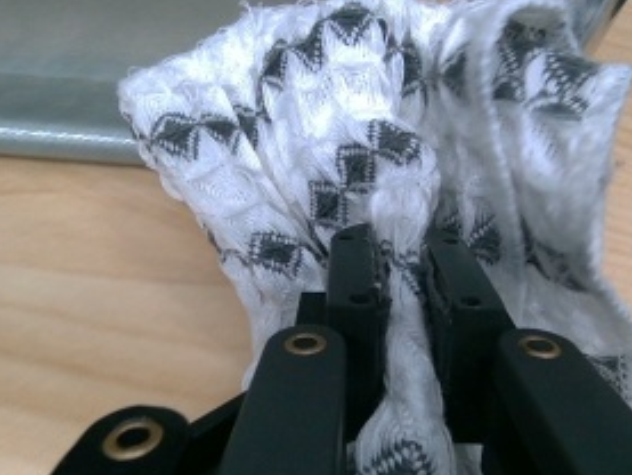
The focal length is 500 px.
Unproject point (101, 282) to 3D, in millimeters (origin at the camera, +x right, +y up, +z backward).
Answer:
(-52, -11, -125)

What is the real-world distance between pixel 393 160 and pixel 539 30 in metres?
0.038

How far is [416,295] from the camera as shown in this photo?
94 millimetres

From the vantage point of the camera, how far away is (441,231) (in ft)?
0.342

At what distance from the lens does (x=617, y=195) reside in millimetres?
141

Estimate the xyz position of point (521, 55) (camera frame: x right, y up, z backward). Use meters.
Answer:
(0.040, 0.035, -0.095)

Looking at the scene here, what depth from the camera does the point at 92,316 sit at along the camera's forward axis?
0.121 m

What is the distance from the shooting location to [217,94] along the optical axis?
0.360 feet

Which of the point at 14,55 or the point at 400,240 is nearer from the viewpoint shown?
the point at 400,240

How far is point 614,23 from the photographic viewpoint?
7.08 inches

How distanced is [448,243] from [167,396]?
0.230 ft

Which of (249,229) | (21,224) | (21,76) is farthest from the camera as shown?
(21,76)

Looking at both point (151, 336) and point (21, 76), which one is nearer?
point (151, 336)

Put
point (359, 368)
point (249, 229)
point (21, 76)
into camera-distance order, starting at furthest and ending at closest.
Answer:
point (21, 76) > point (249, 229) > point (359, 368)

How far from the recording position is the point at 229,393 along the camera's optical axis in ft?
0.368

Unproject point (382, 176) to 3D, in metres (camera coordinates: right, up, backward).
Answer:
(0.014, 0.012, -0.101)

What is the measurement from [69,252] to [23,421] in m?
0.041

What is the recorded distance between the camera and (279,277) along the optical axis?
9.9 centimetres

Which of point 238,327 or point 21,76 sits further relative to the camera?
point 21,76

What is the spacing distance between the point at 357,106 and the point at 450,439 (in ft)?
0.219

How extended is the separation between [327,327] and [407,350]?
0.018 m

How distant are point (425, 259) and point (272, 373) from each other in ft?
0.141

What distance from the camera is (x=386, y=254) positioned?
0.098 meters
